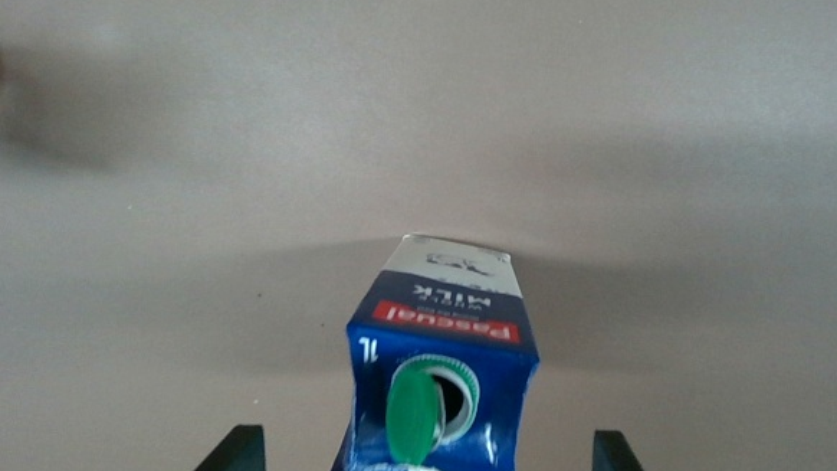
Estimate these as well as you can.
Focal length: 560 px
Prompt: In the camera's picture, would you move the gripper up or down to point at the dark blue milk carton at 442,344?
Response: up

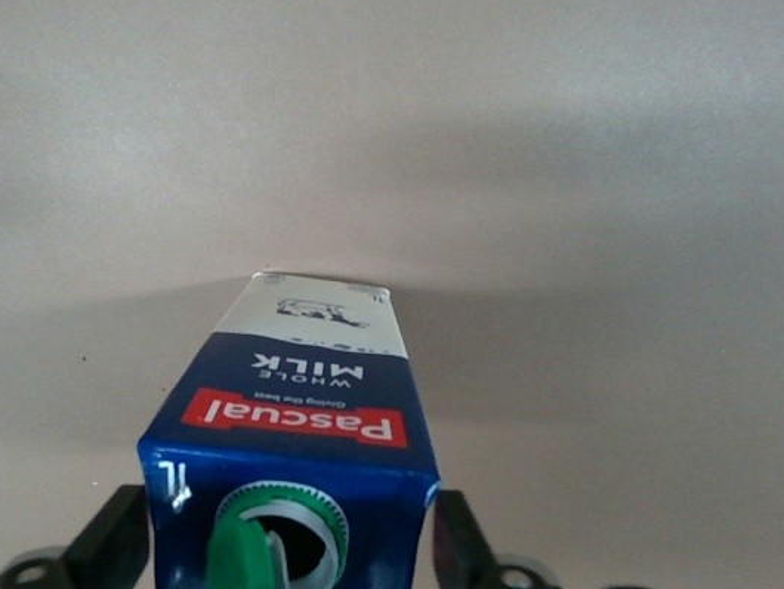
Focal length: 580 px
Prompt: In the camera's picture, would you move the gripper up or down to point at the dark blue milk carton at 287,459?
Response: up

